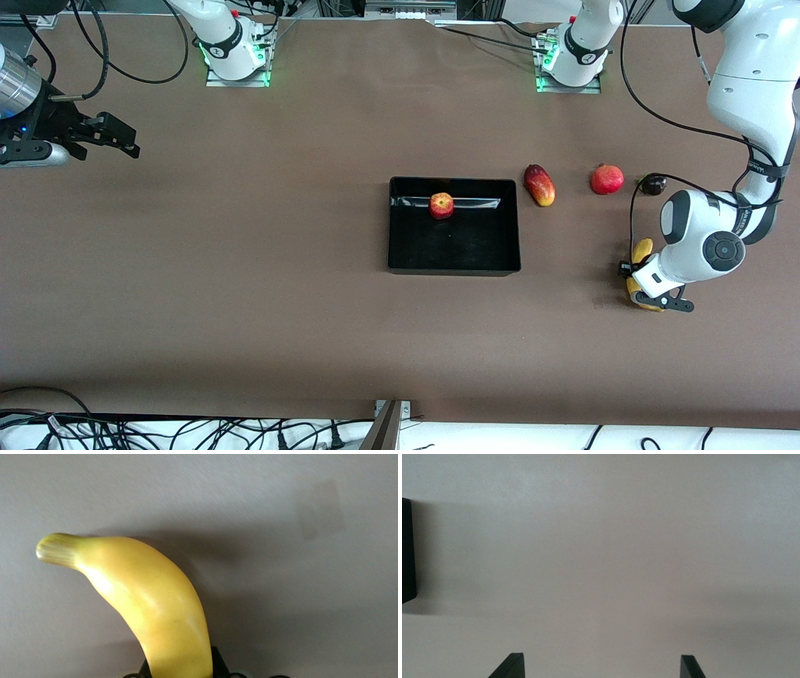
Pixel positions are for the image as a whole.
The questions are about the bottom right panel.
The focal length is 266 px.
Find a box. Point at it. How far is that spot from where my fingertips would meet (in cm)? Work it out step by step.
Where the fingertips would meet: pixel (605, 661), depth ≈ 16.4 cm
Box: pixel (407, 550), depth ≈ 55.9 cm
Ahead = object depth - fingertip depth = 55.9 - 16.4 = 39.5 cm
Right of the fingertips ≈ -44.7 cm
Down from the fingertips ≈ -9.0 cm
Total distance = √(ahead² + right² + down²) = √(39.5² + (-44.7)² + (-9.0)²) = 60.3 cm
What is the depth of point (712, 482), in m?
0.54
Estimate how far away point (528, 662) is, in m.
0.61
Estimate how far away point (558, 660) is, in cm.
60.9
